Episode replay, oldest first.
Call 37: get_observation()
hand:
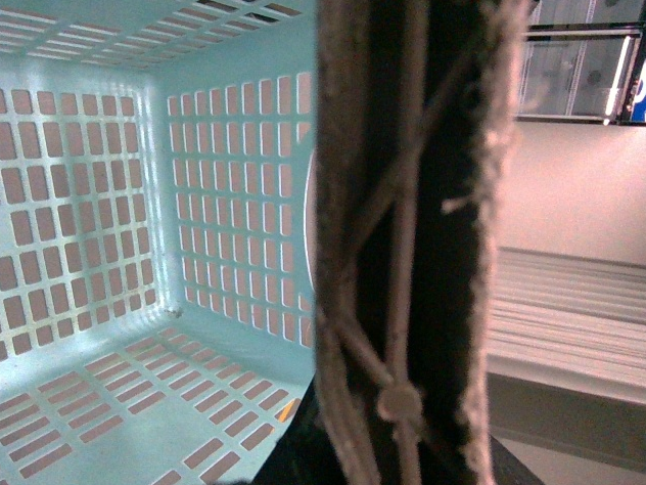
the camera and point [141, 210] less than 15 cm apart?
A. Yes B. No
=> B.
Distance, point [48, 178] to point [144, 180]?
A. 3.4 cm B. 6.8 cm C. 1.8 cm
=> B.
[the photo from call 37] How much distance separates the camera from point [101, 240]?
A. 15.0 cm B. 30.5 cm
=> B.
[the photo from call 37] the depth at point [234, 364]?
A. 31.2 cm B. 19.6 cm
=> A.
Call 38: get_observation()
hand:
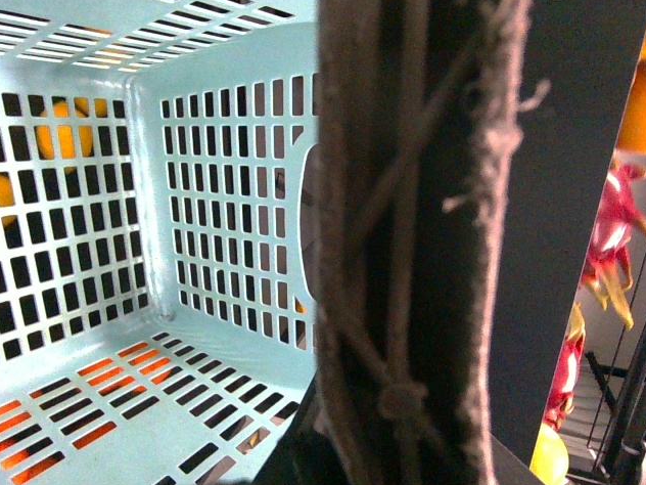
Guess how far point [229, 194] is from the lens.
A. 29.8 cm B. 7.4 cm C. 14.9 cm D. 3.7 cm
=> A.
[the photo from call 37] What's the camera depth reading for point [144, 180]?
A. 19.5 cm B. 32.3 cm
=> B.
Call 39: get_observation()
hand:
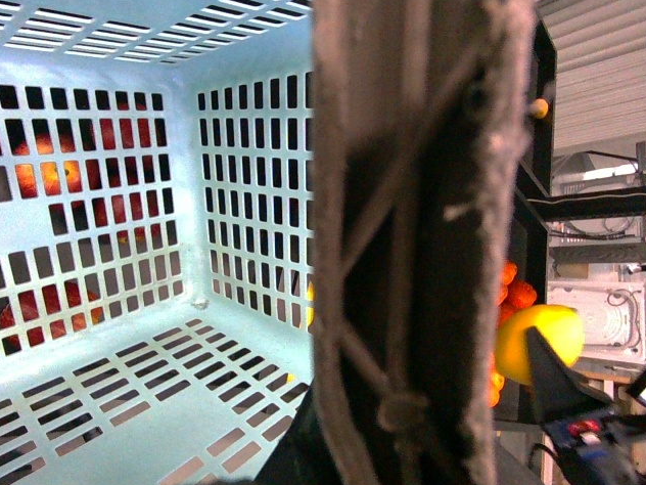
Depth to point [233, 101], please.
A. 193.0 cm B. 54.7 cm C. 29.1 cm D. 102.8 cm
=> C.
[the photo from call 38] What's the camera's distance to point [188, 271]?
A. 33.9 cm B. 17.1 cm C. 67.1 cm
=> A.
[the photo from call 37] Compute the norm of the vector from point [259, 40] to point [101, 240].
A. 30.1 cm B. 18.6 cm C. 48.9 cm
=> B.
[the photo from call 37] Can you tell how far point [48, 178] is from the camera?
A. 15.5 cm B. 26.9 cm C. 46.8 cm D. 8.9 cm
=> B.
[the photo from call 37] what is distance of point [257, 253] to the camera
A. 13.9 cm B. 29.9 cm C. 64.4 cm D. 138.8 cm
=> B.
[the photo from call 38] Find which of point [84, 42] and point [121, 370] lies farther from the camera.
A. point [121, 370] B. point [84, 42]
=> A.
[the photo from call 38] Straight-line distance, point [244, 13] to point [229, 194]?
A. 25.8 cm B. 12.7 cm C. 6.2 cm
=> B.
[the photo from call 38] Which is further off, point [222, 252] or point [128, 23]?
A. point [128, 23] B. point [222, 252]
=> B.
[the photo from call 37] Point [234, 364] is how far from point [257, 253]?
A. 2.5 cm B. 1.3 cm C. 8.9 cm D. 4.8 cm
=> C.
